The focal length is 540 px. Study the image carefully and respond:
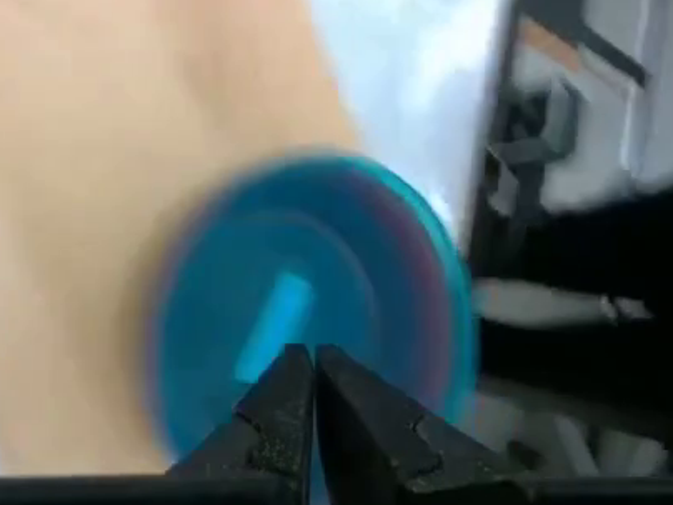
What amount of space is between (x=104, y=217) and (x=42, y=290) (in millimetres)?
35

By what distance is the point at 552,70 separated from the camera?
0.42 m

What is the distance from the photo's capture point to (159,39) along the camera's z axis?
212mm

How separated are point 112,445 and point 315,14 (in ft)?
0.81

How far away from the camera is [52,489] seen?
3.2 centimetres

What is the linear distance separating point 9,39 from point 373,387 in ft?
0.60

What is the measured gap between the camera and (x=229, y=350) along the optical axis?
0.627ft

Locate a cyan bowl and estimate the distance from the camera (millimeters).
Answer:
[225, 304], 190 millimeters

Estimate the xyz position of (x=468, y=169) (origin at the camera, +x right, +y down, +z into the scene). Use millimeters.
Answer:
(85, -54, 372)

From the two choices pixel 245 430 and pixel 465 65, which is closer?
pixel 245 430

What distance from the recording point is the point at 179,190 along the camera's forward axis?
0.21 meters

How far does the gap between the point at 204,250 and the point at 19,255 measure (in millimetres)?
66

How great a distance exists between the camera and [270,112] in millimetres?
240

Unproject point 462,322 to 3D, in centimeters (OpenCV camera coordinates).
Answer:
(4.3, 2.5, 19.5)

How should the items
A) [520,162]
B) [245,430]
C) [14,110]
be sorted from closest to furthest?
[245,430]
[14,110]
[520,162]

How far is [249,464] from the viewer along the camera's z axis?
0.06 metres

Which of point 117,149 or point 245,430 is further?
point 117,149

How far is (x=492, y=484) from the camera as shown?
0.04 meters
